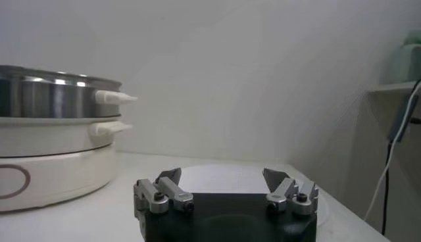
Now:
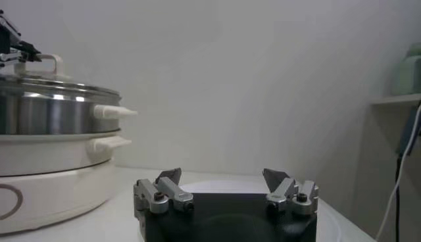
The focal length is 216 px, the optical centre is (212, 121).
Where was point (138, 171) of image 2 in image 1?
[138, 156]
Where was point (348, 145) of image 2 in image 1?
[342, 131]
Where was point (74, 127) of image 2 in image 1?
[76, 111]
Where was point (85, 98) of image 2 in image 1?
[86, 84]
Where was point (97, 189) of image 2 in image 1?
[100, 171]
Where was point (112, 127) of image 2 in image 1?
[113, 113]
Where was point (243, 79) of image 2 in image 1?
[241, 66]
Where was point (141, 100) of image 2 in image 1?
[139, 86]
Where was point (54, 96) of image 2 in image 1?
[56, 81]
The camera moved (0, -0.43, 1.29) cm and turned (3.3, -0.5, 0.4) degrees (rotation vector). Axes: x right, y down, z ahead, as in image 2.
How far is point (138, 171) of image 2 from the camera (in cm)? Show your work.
Match in image 1: (138, 156)
Lens distortion: small
Corrected for the turn = (138, 156) rotated by (-3.3, 0.5, -0.4) degrees = (140, 169)
Disparity in x = 140 - 138 = 2 px, too small to triangulate
Estimated depth ≈ 68.8 cm
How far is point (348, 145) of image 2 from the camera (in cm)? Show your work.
Match in image 1: (342, 131)
Lens distortion: small
Corrected for the turn = (342, 131) rotated by (-3.3, 0.5, -0.4) degrees = (345, 143)
Disparity in x = 345 - 348 = -3 px, too small to triangulate
Estimated depth ≈ 74.9 cm
